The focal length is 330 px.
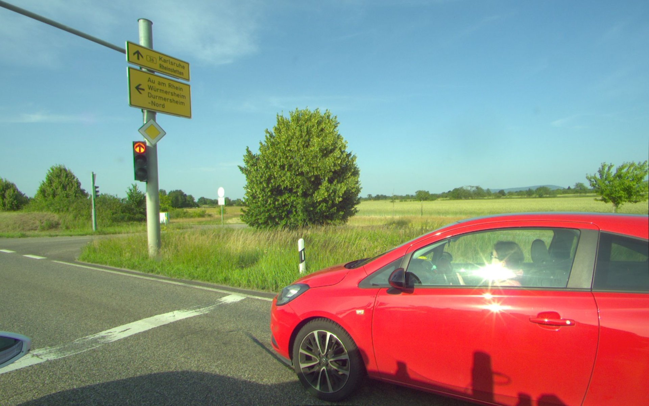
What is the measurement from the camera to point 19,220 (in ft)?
83.6

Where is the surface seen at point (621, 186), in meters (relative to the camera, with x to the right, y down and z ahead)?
(18.22, -1.32, 20.37)

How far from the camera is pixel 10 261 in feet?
33.9

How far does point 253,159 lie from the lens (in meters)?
18.5

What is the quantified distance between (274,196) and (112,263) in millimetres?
9289

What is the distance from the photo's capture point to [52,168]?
38451 mm

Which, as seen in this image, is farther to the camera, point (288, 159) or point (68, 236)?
point (68, 236)

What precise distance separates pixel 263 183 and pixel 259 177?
35 centimetres

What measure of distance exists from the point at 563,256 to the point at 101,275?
9114 mm

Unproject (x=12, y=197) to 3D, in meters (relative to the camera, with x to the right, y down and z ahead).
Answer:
(-43.24, -1.58, 45.94)

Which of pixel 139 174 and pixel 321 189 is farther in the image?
pixel 321 189

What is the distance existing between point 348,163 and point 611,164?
17550 mm

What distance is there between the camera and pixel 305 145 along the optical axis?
17860mm

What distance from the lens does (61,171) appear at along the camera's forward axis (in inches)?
1516

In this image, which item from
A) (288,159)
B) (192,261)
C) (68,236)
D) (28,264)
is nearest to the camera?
(192,261)

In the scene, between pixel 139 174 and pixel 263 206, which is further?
pixel 263 206

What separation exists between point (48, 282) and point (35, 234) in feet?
61.6

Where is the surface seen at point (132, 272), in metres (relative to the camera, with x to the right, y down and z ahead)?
(-4.90, 1.54, 8.46)

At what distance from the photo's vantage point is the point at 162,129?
10.4m

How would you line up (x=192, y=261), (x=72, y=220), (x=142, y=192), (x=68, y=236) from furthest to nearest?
(x=142, y=192)
(x=72, y=220)
(x=68, y=236)
(x=192, y=261)

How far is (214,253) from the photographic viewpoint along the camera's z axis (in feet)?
29.0

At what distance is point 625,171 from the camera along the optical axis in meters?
20.6

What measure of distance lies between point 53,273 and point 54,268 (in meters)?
1.15
